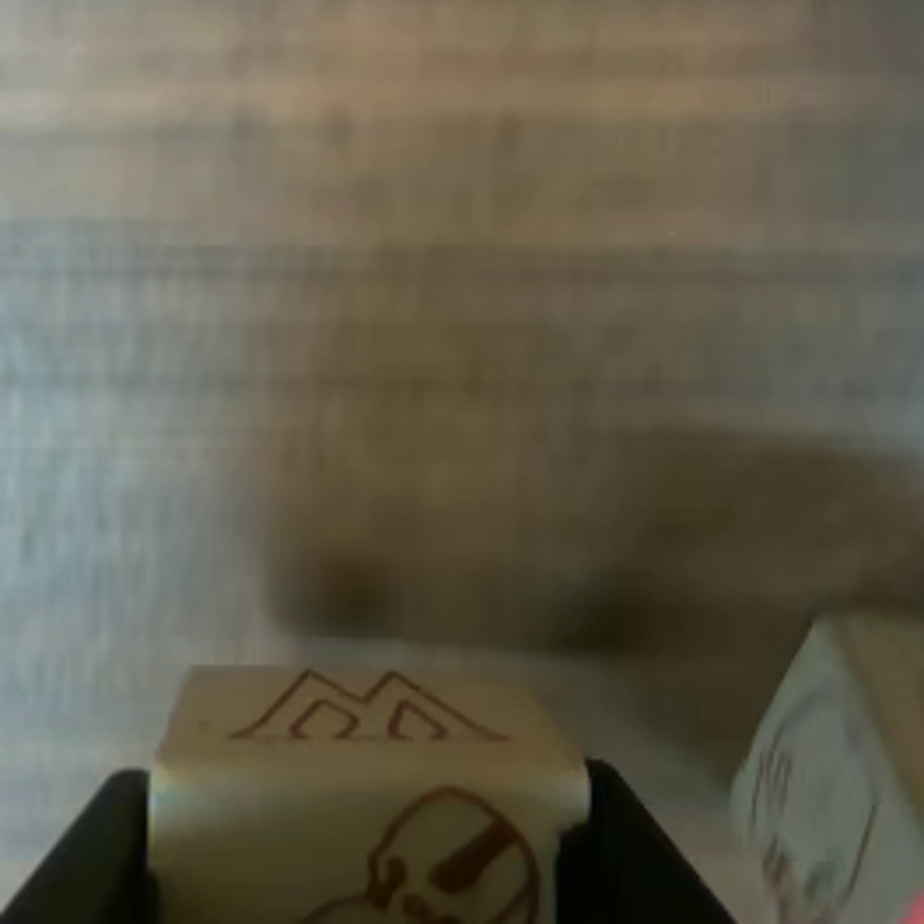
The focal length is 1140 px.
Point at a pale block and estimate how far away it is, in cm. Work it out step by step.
Position in the image: (369, 792)
Endpoints: (152, 862), (554, 862)
Size in the image = 554 - 152 = 402 px
Real size: about 2.9 cm
Distance from the camera = focal length * real size / size in the image = 1140 * 2.9 / 402 = 8.2 cm
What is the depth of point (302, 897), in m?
0.081
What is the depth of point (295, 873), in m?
0.081
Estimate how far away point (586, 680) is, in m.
0.120
